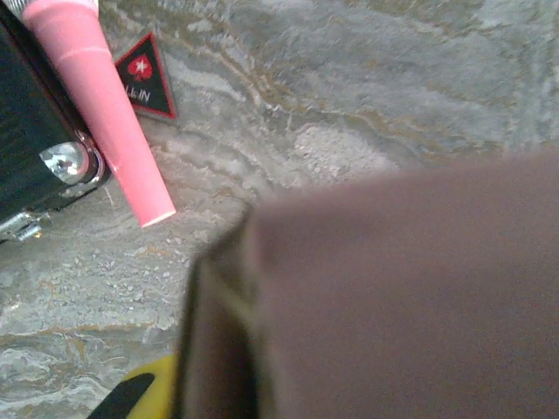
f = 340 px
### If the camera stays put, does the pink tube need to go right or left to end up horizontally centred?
right

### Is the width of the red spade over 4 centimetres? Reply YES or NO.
NO

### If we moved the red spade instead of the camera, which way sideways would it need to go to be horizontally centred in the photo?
right

